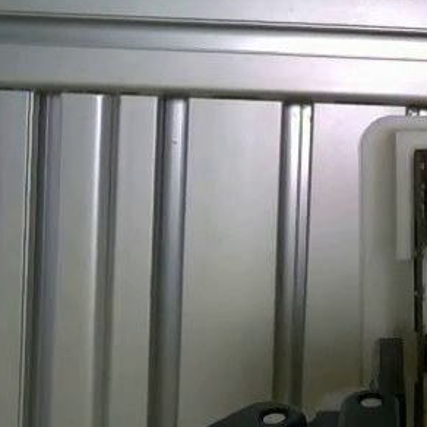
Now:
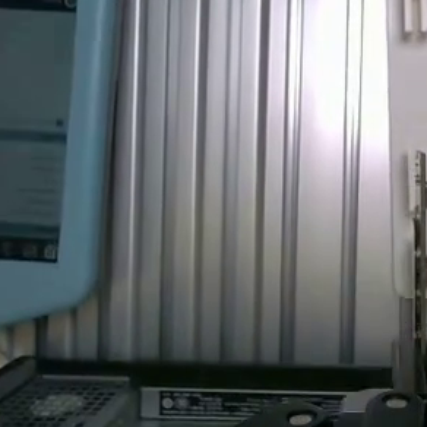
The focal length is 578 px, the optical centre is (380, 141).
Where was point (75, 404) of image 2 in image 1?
out of view
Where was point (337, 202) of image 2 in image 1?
out of view
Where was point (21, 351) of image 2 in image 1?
out of view
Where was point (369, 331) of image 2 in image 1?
out of view
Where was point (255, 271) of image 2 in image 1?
out of view
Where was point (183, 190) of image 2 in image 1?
out of view
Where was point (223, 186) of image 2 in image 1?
out of view
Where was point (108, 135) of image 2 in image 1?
out of view
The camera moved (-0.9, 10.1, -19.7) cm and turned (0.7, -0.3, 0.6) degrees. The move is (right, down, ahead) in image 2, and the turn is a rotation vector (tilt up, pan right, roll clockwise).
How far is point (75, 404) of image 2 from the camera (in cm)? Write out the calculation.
In image 1: out of view, so can't triangulate
Depth by eye ≈ 32.9 cm
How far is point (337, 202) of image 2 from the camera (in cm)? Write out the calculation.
In image 1: out of view, so can't triangulate
Depth by eye ≈ 38.0 cm
